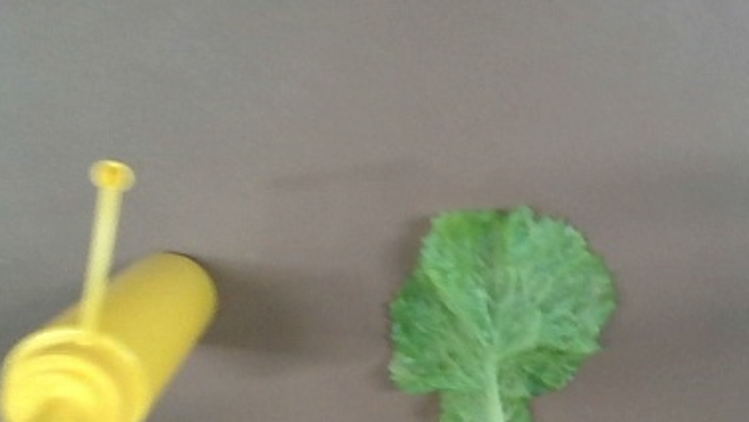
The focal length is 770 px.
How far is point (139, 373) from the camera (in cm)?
27.2
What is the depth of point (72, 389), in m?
0.251
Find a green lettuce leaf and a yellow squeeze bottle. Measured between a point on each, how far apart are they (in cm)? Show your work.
Green lettuce leaf: at (506, 302), depth: about 39.9 cm
Yellow squeeze bottle: at (82, 381), depth: about 25.3 cm
Difference across the image: about 15.0 cm
Depth difference = 39.9 - 25.3 = 14.6 cm
Straight-line distance = sqrt(difference across the image^2 + depth difference^2) = sqrt(15.0^2 + 14.6^2) = 20.9 cm
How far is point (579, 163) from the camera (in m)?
0.403
